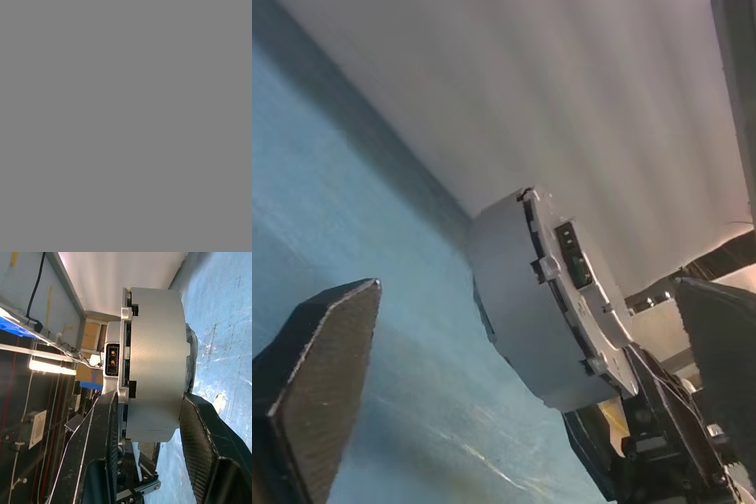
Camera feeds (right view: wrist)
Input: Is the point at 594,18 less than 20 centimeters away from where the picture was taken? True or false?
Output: False.
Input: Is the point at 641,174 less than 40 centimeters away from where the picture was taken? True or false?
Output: False.
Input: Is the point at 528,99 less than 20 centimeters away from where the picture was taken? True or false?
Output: False.
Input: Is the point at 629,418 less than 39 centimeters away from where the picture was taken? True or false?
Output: True.
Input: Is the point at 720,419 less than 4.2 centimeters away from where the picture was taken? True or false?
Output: False.
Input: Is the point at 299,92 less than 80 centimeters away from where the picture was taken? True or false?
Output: True.
